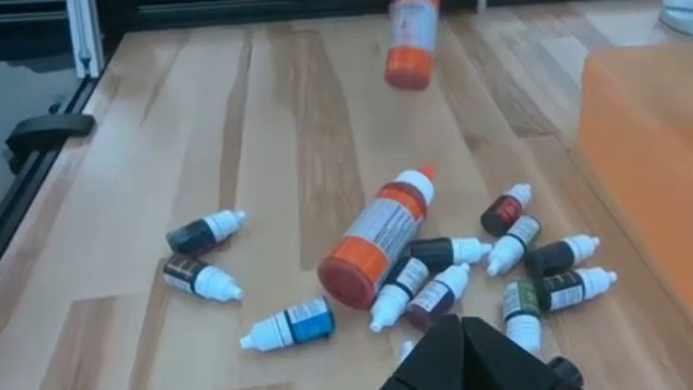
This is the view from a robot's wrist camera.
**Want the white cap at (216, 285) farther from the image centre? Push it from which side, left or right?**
Right

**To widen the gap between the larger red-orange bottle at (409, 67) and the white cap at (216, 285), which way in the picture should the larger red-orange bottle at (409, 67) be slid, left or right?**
Right

